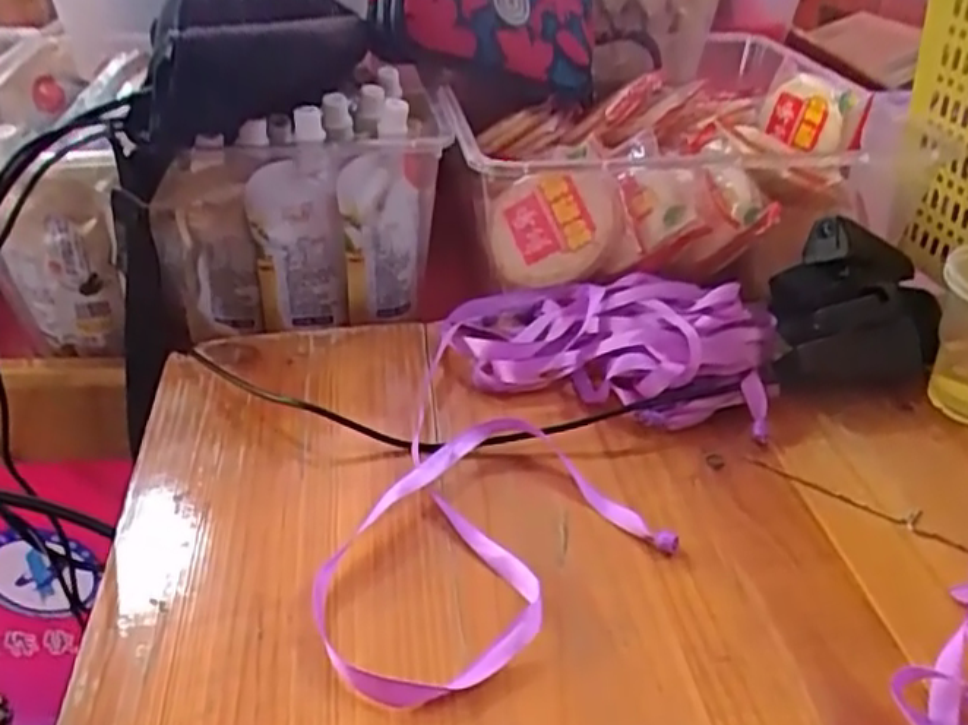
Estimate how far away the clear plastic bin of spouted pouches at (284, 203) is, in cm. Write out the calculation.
Opposite edges: (151, 203), (433, 203)
True size ~ 19.0 cm
Size in pixels = 433 - 151 = 282 px
Focal length ~ 850 px
Distance from the camera = focal length * true size / size in pixels = 850 * 19.0 / 282 = 57.3 cm
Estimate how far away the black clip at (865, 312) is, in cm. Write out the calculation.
Opposite edges: (838, 215), (838, 385)
True size ~ 9.7 cm
Size in pixels = 385 - 215 = 170 px
Distance from the camera = focal length * true size / size in pixels = 850 * 9.7 / 170 = 48.5 cm
